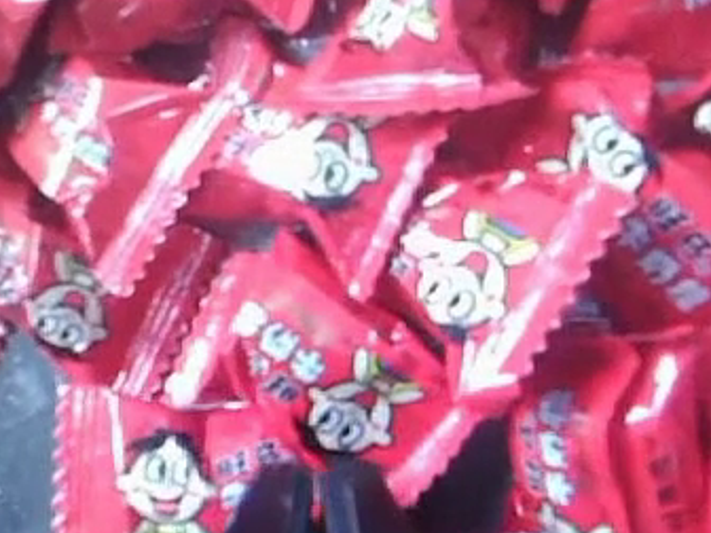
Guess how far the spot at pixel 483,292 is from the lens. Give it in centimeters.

Approx. 12.2 cm.

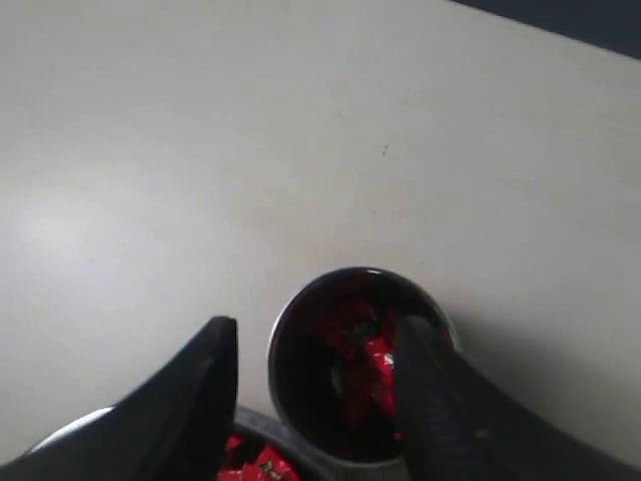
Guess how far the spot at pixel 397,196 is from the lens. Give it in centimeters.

Approx. 26.1 cm.

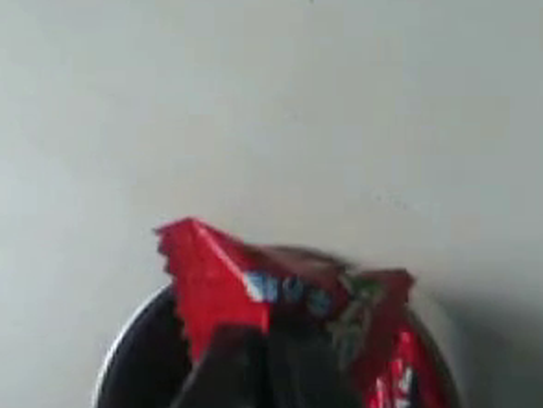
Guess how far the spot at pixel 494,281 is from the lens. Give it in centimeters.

Approx. 22.8 cm.

